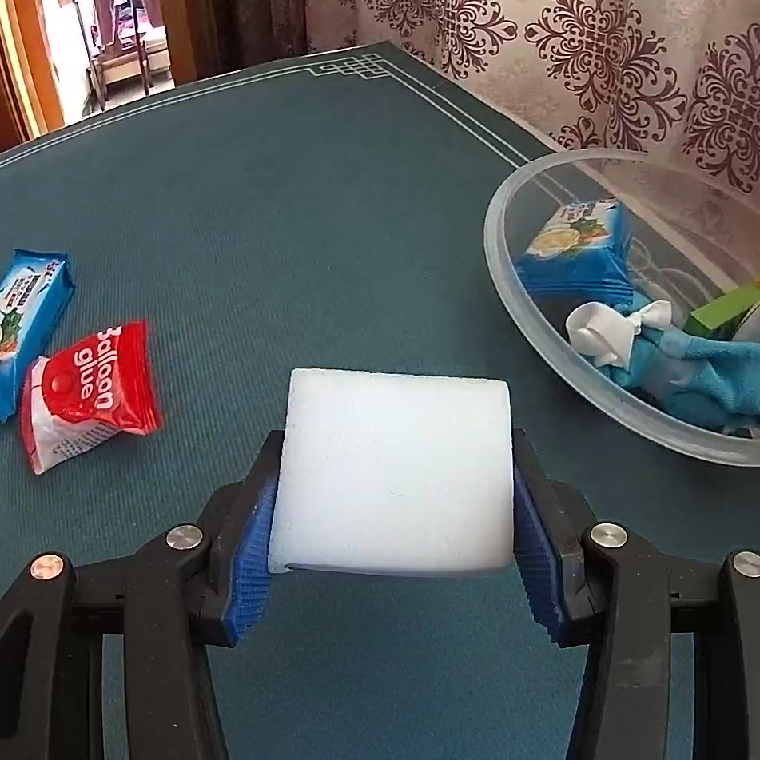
estimated width of the white sponge block at (395, 478) (cm) ... 4.9
farther item, the white sponge block at (395, 478) vs the red Balloon glue packet at (93, 391) ... red Balloon glue packet
the blue snack packet at (13, 330) camera distance (cm) ... 19.6
